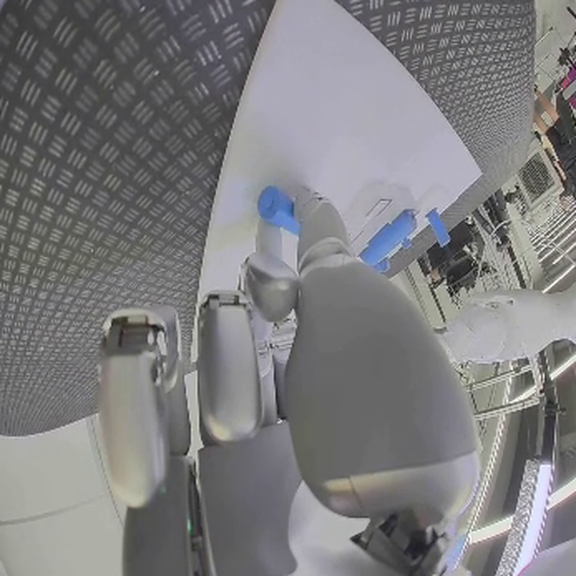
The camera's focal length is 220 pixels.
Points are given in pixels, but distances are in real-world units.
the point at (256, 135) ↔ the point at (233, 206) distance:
37 millimetres
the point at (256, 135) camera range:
86 millimetres
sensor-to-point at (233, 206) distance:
116 millimetres
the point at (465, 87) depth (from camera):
97 millimetres
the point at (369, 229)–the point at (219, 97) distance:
159 millimetres
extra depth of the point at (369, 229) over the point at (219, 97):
124 millimetres
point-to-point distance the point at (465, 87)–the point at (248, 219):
166 millimetres
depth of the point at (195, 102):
65 millimetres
